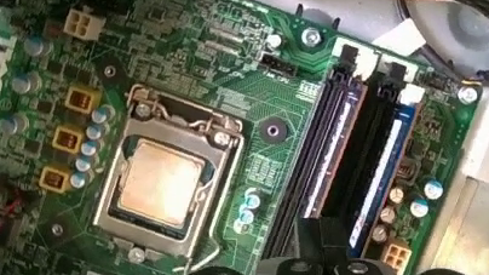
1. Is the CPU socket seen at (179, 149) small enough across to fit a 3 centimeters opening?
no
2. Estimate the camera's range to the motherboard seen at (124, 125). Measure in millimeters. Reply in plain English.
The depth of the motherboard seen at (124, 125) is 205 millimeters.
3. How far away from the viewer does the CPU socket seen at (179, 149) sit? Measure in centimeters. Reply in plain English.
In this image, the depth of the CPU socket seen at (179, 149) is roughly 20.5 centimeters.
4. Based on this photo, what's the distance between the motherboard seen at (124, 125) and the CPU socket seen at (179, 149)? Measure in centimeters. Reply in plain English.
The straight-line distance between the motherboard seen at (124, 125) and the CPU socket seen at (179, 149) is 2.6 centimeters.
